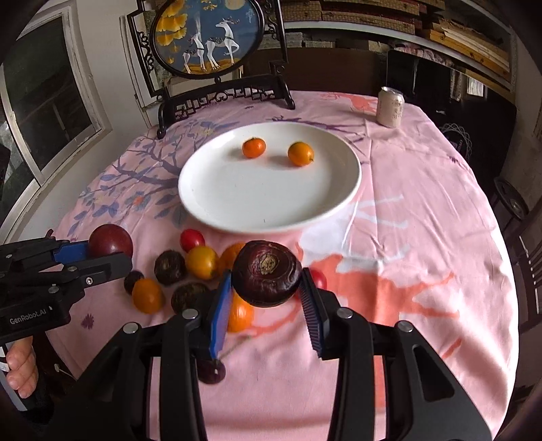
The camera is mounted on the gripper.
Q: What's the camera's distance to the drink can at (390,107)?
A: Maybe 35.6cm.
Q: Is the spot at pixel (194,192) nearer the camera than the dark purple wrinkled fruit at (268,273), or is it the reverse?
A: Pretty sure it's the dark purple wrinkled fruit at (268,273).
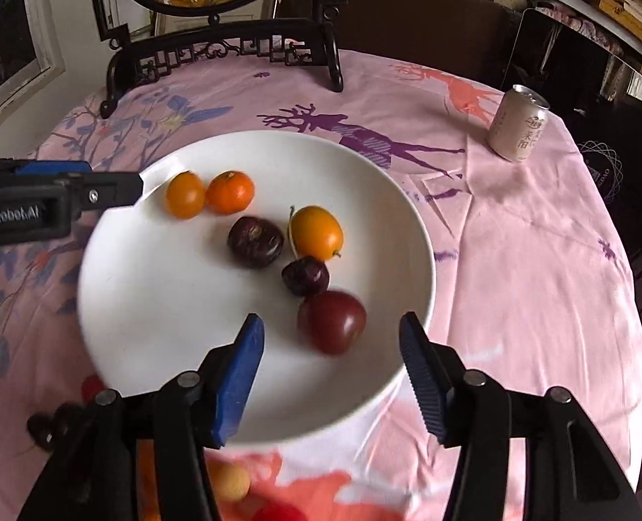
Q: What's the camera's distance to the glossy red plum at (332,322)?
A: Maybe 16.5cm.
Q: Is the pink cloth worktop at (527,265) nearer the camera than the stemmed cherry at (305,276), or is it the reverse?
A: Pretty sure it's the stemmed cherry.
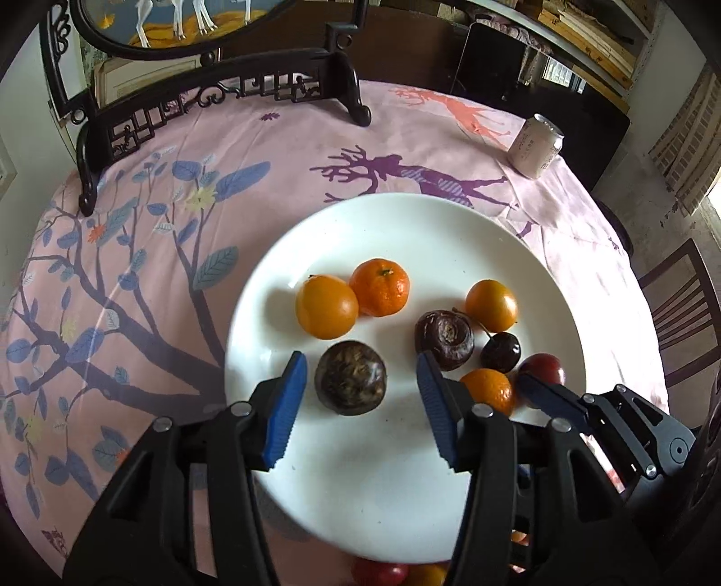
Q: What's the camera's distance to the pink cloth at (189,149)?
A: Maybe 25.2cm.
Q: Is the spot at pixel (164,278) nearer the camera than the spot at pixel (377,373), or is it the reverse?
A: Pretty sure it's the spot at pixel (377,373).
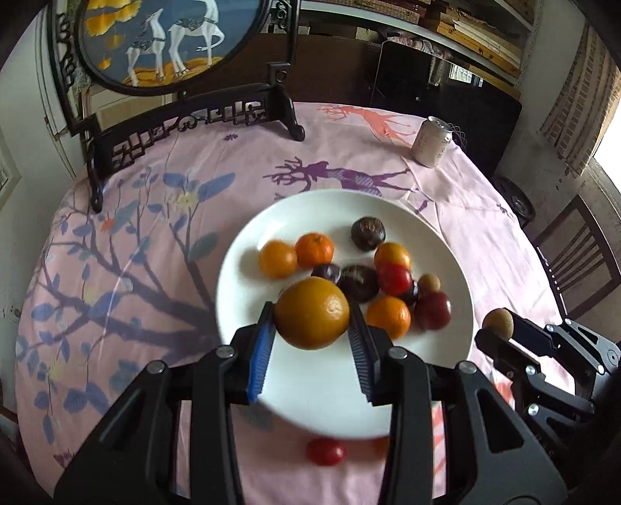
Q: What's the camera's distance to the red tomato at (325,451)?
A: Maybe 13.1cm.
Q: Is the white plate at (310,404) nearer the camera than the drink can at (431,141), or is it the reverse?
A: Pretty sure it's the white plate.
